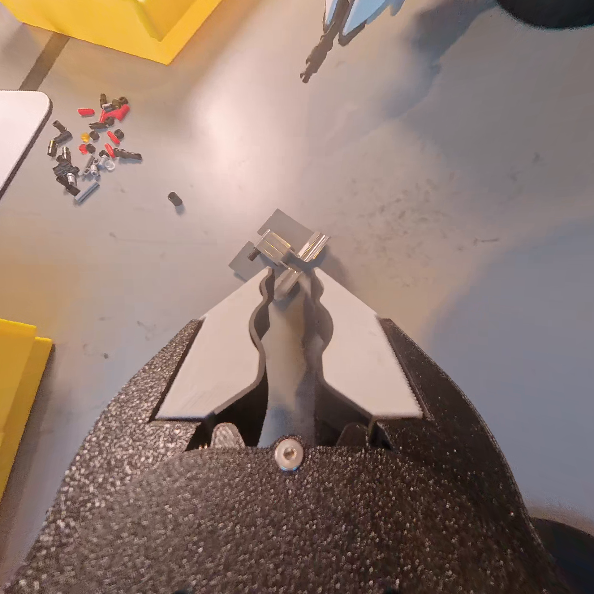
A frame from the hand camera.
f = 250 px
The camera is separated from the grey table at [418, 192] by 6.8 in.
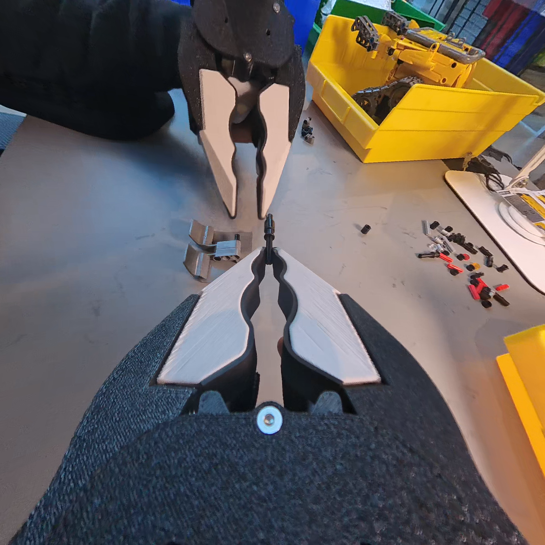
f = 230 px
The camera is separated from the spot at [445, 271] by 10.0 in.
